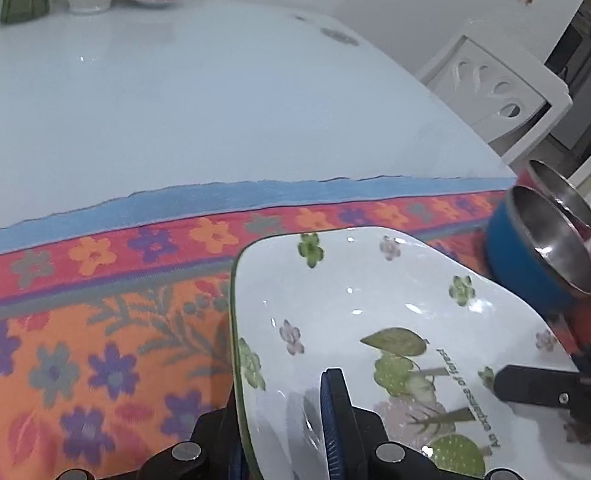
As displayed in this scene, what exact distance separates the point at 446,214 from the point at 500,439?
23.6 centimetres

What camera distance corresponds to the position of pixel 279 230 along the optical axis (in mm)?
250

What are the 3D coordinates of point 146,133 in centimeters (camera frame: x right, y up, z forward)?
(-12.2, 9.1, 28.8)

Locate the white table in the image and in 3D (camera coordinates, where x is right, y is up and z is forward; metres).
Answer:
(145, 107), at (-0.137, 0.126, 0.314)

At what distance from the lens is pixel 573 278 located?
0.278 m

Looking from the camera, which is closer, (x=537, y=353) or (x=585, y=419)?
(x=585, y=419)

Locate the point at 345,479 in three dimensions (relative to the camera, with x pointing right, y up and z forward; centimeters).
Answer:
(1.1, -5.1, 6.8)

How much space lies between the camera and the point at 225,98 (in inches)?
14.34

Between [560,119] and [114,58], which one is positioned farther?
[560,119]

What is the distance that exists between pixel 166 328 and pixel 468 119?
851 mm

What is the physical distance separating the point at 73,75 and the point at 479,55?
2.844 feet

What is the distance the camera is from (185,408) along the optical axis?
0.508 ft

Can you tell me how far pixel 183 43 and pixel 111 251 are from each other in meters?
0.376

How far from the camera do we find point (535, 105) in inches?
26.23

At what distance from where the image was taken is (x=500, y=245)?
0.884ft

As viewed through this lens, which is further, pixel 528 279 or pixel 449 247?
pixel 449 247

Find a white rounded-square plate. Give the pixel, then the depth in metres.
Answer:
(353, 315), 0.172 metres

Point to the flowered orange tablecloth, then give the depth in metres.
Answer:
(34, 365), 0.141 metres

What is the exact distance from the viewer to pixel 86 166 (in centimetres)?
24.2

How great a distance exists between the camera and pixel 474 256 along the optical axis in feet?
1.011
